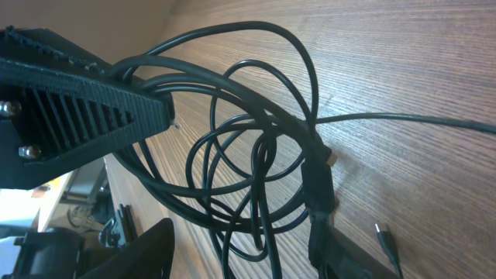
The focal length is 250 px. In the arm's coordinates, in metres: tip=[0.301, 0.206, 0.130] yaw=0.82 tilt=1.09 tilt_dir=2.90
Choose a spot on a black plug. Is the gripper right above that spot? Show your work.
Black plug: at (384, 235)
Where the gripper would land: (375, 246)
Gap right in the picture ≈ 0.008 m
Gap up in the picture ≈ 0.008 m
Picture right, in the arm's axes = (cos(yaw), sin(yaw)) = (cos(0.82), sin(0.82)) = (0.682, 0.731)
Picture up, in the arm's axes = (-sin(yaw), cos(yaw)) = (-0.731, 0.682)
Move = gap right * picture right + gap up * picture up = 0.008 * (0.682, 0.731) + 0.008 * (-0.731, 0.682) = (0.000, 0.011) m
Goal = tip + move = (0.301, 0.206) + (0.000, 0.011) = (0.301, 0.217) m
Distance to move = sqrt(0.000^2 + 0.011^2) = 0.011 m
Lined up (within 0.02 m)? 0.011 < 0.02, so yes
